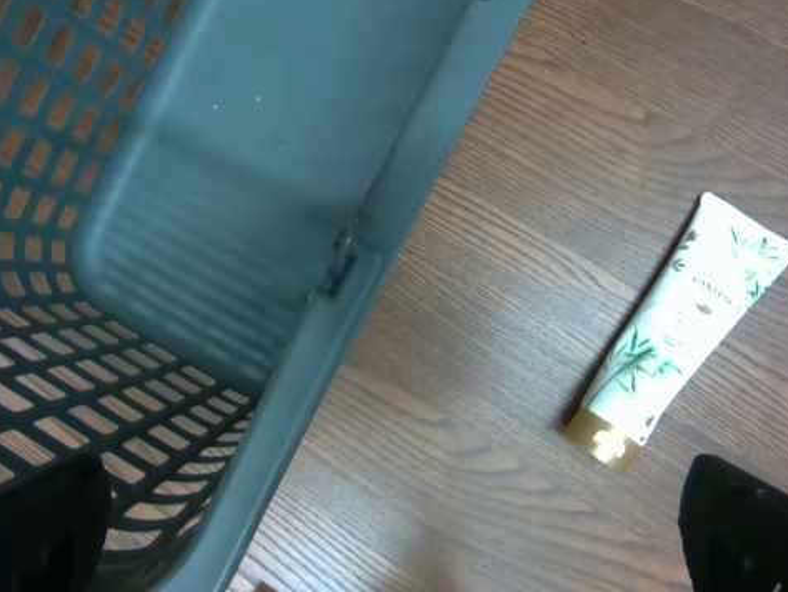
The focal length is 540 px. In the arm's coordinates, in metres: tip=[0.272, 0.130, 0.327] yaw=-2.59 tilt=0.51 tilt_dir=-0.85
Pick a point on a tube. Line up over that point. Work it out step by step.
Tube: pixel (730, 257)
Where the gripper would land: (426, 356)
Error right in the picture ≈ 0.220 m
Error up in the picture ≈ 0.076 m
Picture right, in the arm's axes = (cos(yaw), sin(yaw)) = (cos(-2.59), sin(-2.59)) = (-0.852, -0.524)
Picture up, in the arm's axes = (-sin(yaw), cos(yaw)) = (0.524, -0.852)
Move = error right × picture right + error up × picture up = 0.220 × (-0.852, -0.524) + 0.076 × (0.524, -0.852) = (-0.148, -0.180) m
New position = tip + move = (0.272, 0.130) + (-0.148, -0.180) = (0.124, -0.050) m
Length of the move = √((-0.148)² + (-0.180)²) = 0.233 m
Already lined up (within 0.02 m)? 0.233 ≥ 0.02, so no
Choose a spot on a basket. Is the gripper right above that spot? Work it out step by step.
Basket: pixel (149, 157)
Where the gripper would land: (426, 356)
Error right in the picture ≈ -0.239 m
Error up in the picture ≈ 0.166 m
Picture right, in the arm's axes = (cos(yaw), sin(yaw)) = (cos(-2.59), sin(-2.59)) = (-0.852, -0.524)
Picture up, in the arm's axes = (-sin(yaw), cos(yaw)) = (0.524, -0.852)
Move = error right × picture right + error up × picture up = -0.239 × (-0.852, -0.524) + 0.166 × (0.524, -0.852) = (0.291, -0.016) m
New position = tip + move = (0.272, 0.130) + (0.291, -0.016) = (0.563, 0.114) m
Length of the move = √(0.291² + (-0.016)²) = 0.291 m
Lined up (within 0.02 m)? 0.291 ≥ 0.02, so no
